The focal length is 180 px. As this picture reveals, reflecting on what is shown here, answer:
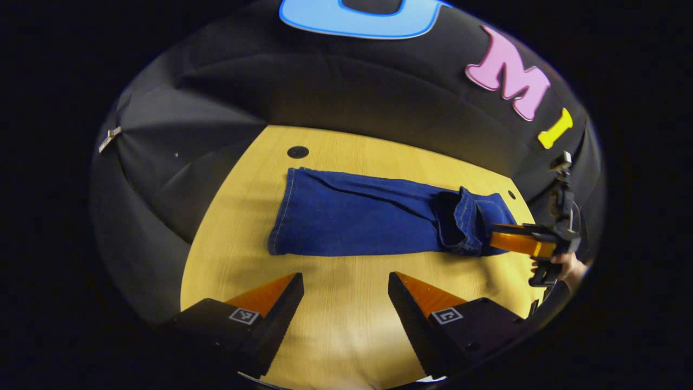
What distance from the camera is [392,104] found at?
0.354m

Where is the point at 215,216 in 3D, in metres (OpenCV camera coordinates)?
(-0.242, 0.037, 0.244)

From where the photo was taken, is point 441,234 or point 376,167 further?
point 376,167

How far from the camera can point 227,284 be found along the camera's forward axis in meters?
0.178

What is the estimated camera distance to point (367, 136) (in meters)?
0.501

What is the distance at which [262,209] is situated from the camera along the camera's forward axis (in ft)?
0.916

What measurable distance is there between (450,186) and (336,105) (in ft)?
1.271

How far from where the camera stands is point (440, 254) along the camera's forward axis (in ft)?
0.927

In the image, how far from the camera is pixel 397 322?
191 millimetres

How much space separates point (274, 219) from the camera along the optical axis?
0.273 metres

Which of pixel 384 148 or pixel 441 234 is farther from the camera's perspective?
pixel 384 148

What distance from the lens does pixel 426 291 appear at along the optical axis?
3.97 inches

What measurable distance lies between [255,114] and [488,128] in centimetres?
68.0

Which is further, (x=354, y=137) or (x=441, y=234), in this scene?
(x=354, y=137)

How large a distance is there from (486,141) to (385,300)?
578 mm

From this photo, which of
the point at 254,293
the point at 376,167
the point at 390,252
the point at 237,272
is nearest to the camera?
the point at 254,293

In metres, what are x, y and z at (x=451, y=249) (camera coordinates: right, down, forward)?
(0.197, 0.113, 0.285)

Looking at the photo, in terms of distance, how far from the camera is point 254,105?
1.147 feet

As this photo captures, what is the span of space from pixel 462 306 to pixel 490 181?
66.2 cm

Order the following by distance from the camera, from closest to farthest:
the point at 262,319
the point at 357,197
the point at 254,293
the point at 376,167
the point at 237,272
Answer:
the point at 262,319 → the point at 254,293 → the point at 237,272 → the point at 357,197 → the point at 376,167

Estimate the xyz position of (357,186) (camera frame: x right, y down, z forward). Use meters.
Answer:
(0.014, -0.029, 0.353)

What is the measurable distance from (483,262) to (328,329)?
348mm

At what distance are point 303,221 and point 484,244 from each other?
0.376 metres
